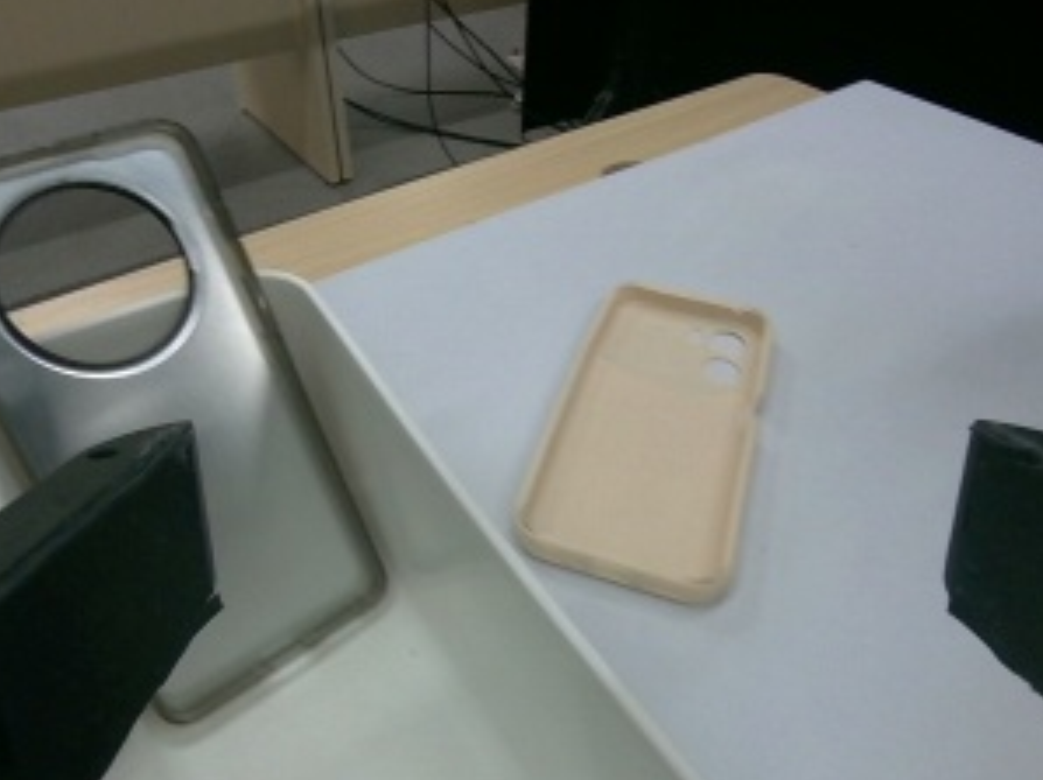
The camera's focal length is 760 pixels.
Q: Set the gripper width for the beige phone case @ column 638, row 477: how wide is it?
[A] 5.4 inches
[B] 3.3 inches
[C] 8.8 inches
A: B
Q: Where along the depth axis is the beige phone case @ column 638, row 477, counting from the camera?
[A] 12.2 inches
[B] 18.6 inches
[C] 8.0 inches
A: A
